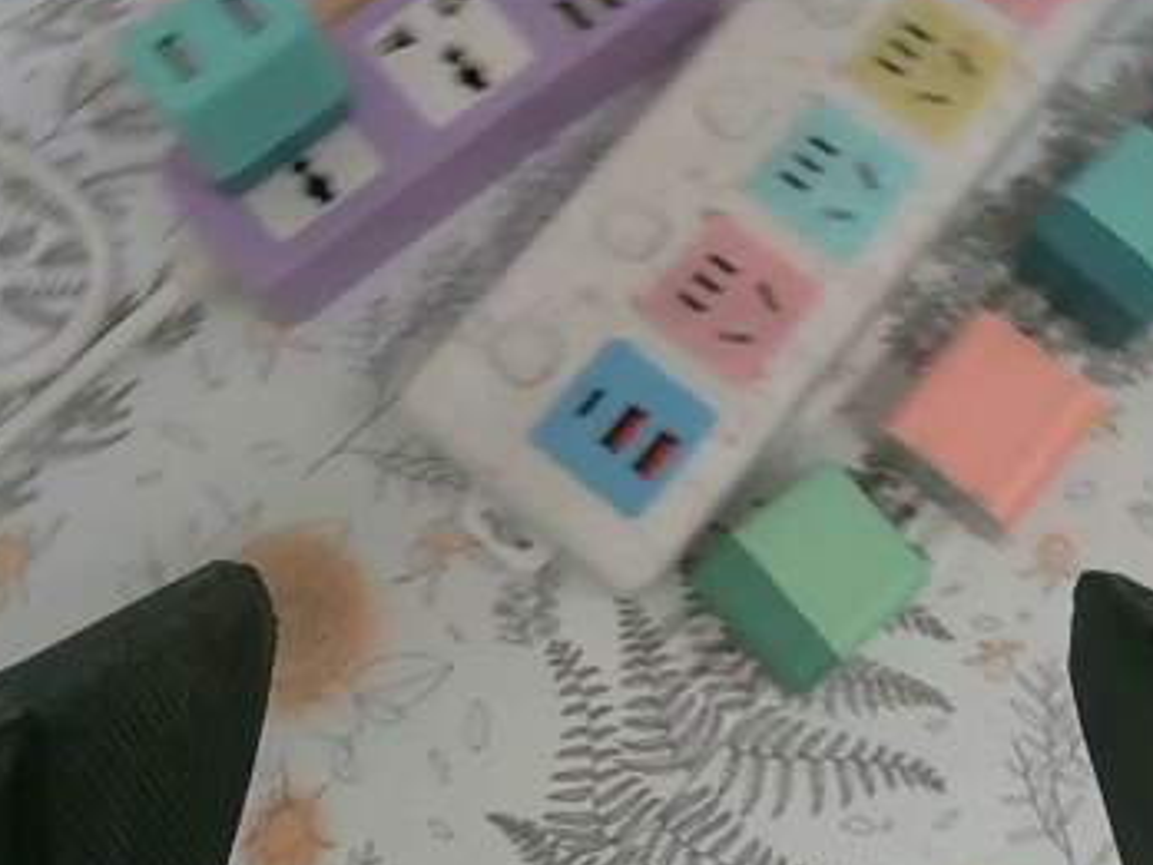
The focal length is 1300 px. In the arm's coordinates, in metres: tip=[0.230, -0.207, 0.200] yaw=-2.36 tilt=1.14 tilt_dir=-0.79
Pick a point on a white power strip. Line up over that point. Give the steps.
White power strip: pixel (750, 227)
Spot straight below the gripper: (665, 703)
Offset right in the image ≈ 0.021 m
Offset up in the image ≈ 0.117 m
Image right, in the arm's axes = (cos(yaw), sin(yaw)) = (cos(-2.36), sin(-2.36)) = (-0.710, -0.704)
Image up, in the arm's axes = (-sin(yaw), cos(yaw)) = (0.704, -0.710)
Move = offset right · image right + offset up · image up = 0.021 · (-0.710, -0.704) + 0.117 · (0.704, -0.710) = (0.067, -0.098) m
Target = tip + move = (0.230, -0.207) + (0.067, -0.098) = (0.297, -0.305) m
Length of the move = √(0.067² + (-0.098)²) = 0.119 m
Lined up before moving (within 0.02 m)? 0.119 ≥ 0.02, so no
